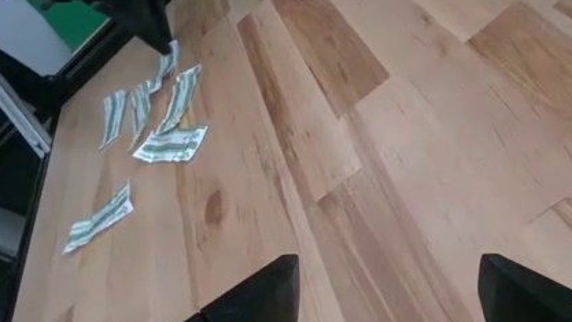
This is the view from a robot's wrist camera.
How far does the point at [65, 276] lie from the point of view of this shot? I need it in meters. 0.418 m
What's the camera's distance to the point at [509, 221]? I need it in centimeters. 17.7 cm
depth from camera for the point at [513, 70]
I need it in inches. 8.6 in
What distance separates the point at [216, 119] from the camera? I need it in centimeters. 39.6 cm
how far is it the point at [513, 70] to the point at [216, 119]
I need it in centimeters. 24.9 cm
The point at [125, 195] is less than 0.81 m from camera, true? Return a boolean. True
